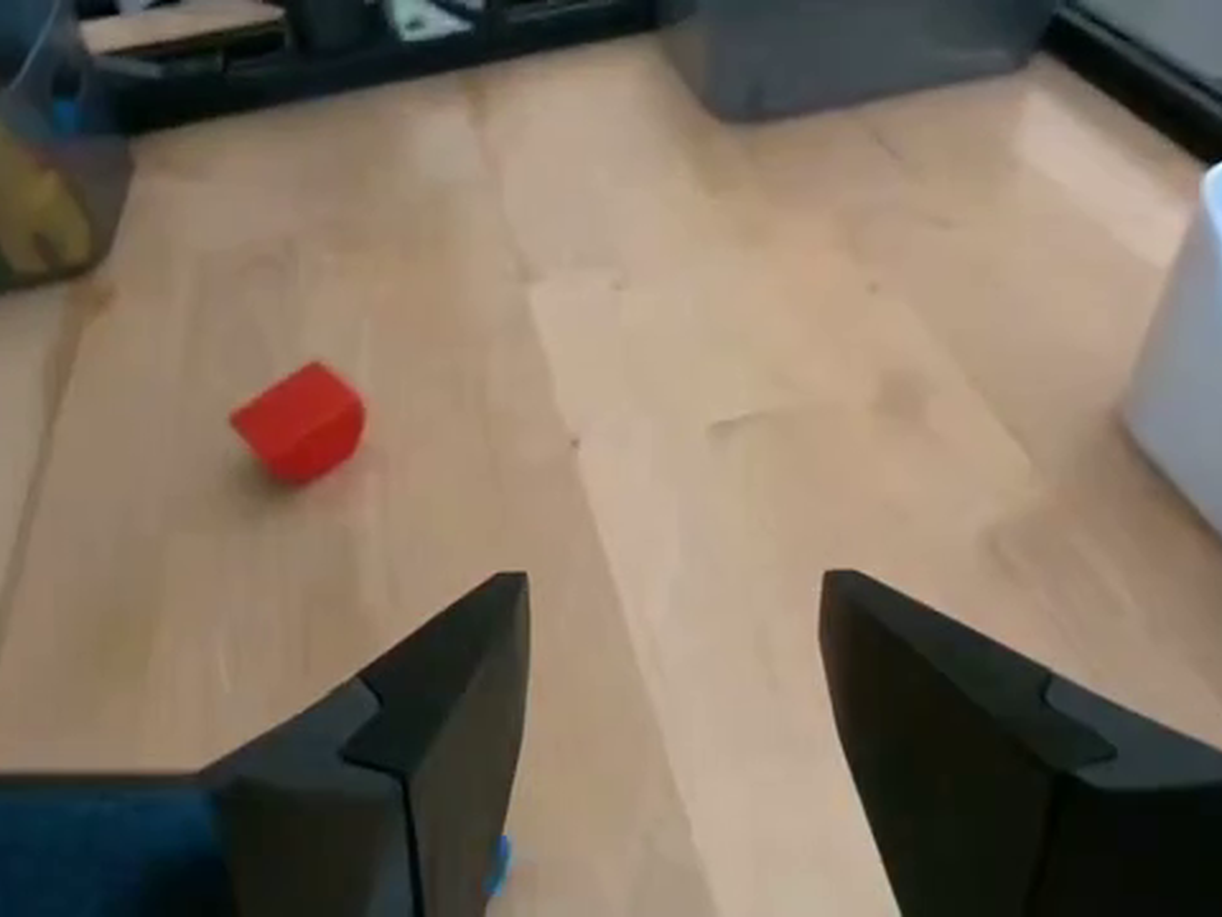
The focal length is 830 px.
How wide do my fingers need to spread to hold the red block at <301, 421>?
3.7 centimeters.
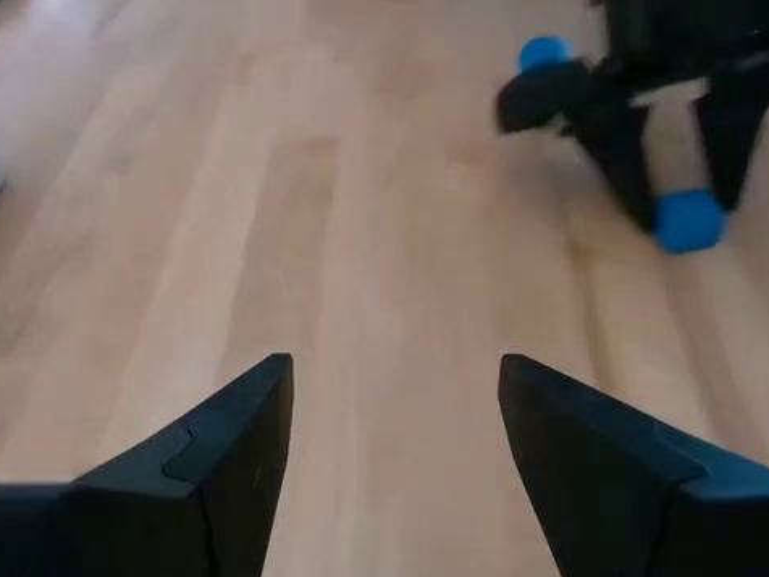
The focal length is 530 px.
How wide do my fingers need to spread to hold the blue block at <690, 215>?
3.9 centimeters.
